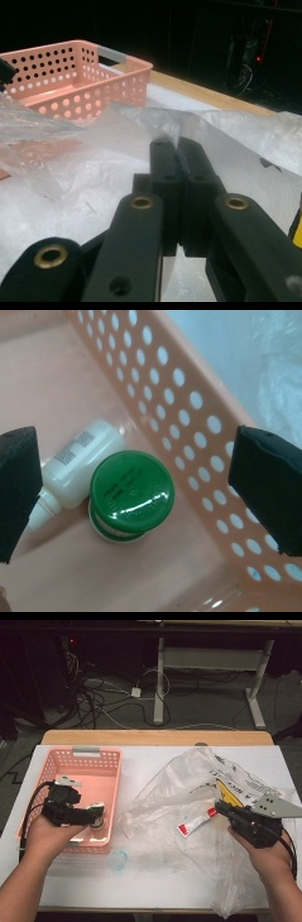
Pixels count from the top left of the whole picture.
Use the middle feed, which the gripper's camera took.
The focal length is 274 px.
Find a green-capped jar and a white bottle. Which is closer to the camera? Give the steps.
Green-capped jar: at (130, 496), depth ~ 12.7 cm
White bottle: at (77, 462), depth ~ 15.3 cm
Compare the depths: 12.7 < 15.3
Closer to the camera: green-capped jar
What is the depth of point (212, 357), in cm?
23.5
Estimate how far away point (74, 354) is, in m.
0.22
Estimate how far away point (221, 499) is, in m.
0.15
